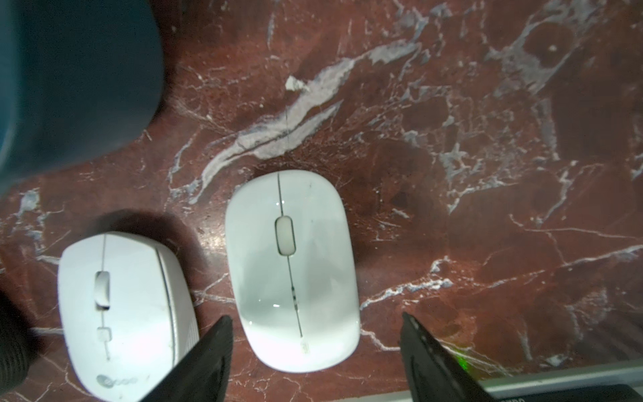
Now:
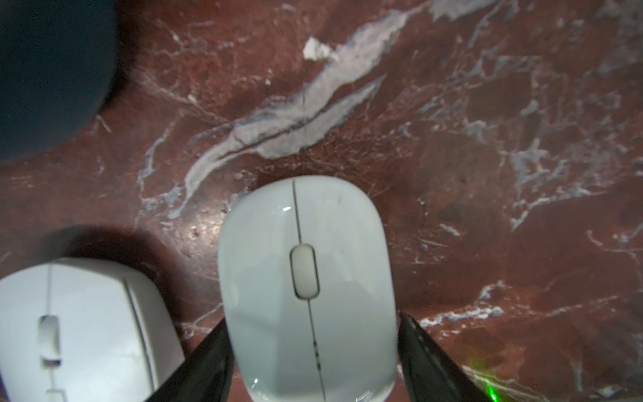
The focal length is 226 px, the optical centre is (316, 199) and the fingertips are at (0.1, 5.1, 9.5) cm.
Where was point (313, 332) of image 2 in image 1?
[291, 280]
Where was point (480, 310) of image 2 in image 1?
[433, 282]
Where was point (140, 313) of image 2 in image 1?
[166, 274]
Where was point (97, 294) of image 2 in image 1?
[137, 256]
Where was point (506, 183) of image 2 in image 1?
[439, 176]
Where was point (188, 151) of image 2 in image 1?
[205, 153]
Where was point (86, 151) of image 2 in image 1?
[134, 154]
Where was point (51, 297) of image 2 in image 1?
[104, 257]
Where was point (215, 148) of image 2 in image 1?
[224, 151]
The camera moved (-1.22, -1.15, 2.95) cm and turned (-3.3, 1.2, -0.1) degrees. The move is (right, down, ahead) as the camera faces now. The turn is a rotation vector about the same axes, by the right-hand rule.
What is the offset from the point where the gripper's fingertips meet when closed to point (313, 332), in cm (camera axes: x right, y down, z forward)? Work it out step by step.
Match in image 1: (291, 280)
Lens distortion: small
Corrected for the turn = (291, 280) rotated by (3.3, -1.2, 0.1) degrees = (287, 266)
Parallax in y = 266 - 332 = -66 px
Pixels from centre = 266 - 199 = 67 px
Depth = (focal length · move down - pixels from centre · move ahead) / parallax = (226 · (-1.15) - 67 · 2.95) / (-66) = (-259.9 - 197.65) / (-66) = -457.55 / (-66) = 6.9 cm
Right of the camera ≈ -0.1 cm
Down from the camera ≈ 3.8 cm
From the fingertips = (right, down, depth) - fingertips = (-0.1, 3.8, 6.9) - (0.1, 5.1, 9.5) = (-0.2, -1.3, -2.6) cm
Would the fingertips close on that exact spot? no
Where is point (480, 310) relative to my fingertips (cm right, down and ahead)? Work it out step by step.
Match in image 1: (433, 282)
Lens distortion: small
Corrected for the turn = (433, 282) rotated by (3.3, -1.2, 0.1) degrees = (425, 267)
Parallax in x = 425 - 480 = -55 px
Pixels from centre = 425 - 316 = 109 px
Depth = (focal length · move right - pixels from centre · move ahead) / parallax = (226 · (-1.22) - 109 · 2.95) / (-55) = (-275.72 - 321.55) / (-55) = -597.27 / (-55) = 10.9 cm
Right of the camera ≈ 7.9 cm
Down from the camera ≈ 5.0 cm
From the fingertips = (right, down, depth) - fingertips = (7.9, 5.0, 10.9) - (0.1, 5.1, 9.5) = (7.8, -0.1, 1.4) cm
Would the fingertips close on that exact spot? no
